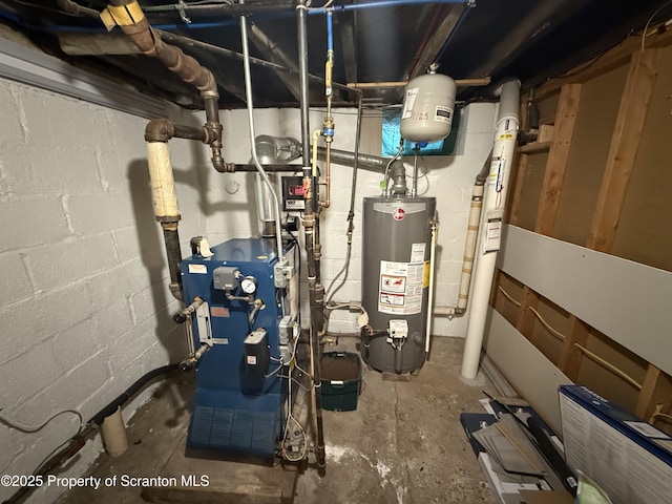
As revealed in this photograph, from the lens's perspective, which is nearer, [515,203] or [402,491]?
[402,491]

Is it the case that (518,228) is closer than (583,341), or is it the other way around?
(583,341)

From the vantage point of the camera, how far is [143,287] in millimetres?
1568

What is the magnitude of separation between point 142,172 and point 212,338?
109 cm

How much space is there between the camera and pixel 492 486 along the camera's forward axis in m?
1.20

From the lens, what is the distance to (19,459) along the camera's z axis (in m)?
1.01

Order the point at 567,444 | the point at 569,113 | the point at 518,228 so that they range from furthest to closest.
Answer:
1. the point at 518,228
2. the point at 569,113
3. the point at 567,444

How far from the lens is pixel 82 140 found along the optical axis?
123 centimetres

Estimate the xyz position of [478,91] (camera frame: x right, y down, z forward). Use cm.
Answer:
(100, -112, 181)

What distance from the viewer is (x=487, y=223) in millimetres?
1585

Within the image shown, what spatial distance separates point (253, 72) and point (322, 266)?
4.80ft

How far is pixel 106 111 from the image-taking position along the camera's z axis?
134cm

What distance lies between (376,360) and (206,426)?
3.71ft

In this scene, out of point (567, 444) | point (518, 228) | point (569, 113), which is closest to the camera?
point (567, 444)

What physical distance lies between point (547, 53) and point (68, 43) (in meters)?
2.26

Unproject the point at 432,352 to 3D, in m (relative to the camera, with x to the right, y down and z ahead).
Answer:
(0.81, 0.84, 2.18)

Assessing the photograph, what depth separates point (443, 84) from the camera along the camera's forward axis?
136 cm

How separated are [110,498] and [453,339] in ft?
7.87

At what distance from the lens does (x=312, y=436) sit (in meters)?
1.44

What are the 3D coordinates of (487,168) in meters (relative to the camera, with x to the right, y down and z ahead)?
(1.05, -0.58, 1.79)

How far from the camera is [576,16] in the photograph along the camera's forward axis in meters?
1.14

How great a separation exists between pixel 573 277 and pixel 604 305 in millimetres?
198

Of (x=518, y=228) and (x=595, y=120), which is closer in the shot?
(x=595, y=120)
